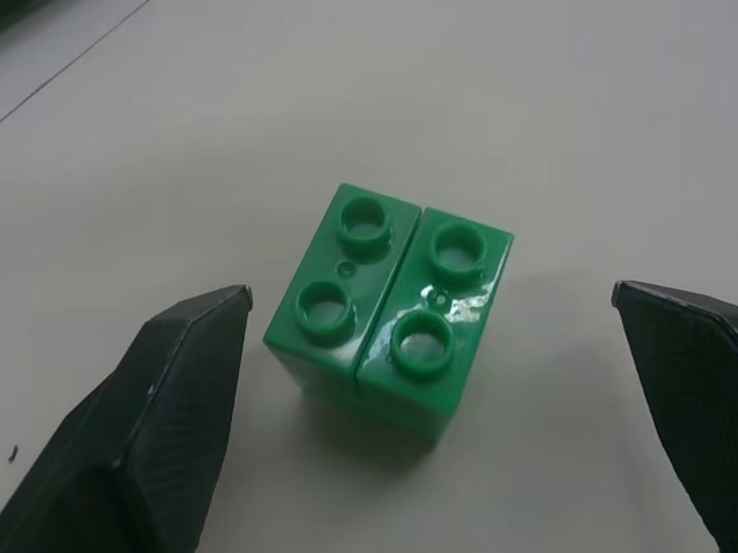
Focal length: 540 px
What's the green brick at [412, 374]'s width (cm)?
1.6 cm
